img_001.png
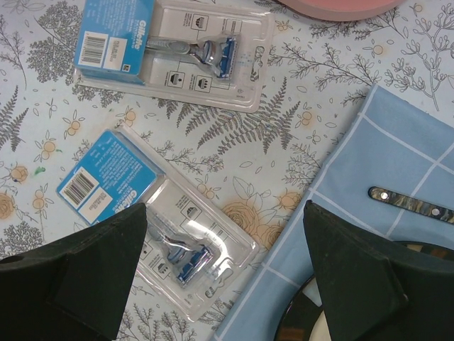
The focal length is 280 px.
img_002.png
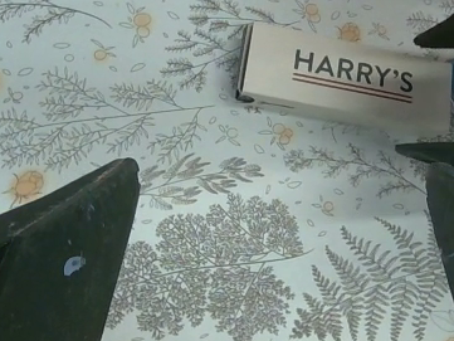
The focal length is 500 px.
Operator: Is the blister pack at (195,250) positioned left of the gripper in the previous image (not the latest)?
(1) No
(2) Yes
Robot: (2) Yes
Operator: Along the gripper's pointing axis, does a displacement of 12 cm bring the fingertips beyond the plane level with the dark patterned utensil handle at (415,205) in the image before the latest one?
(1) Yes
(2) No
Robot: (1) Yes
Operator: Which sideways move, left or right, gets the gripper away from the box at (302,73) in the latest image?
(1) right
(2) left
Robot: (2) left
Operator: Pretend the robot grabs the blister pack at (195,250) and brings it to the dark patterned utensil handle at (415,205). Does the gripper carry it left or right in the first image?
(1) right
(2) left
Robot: (1) right
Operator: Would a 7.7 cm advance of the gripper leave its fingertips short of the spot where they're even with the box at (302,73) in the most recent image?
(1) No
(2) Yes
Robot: (2) Yes
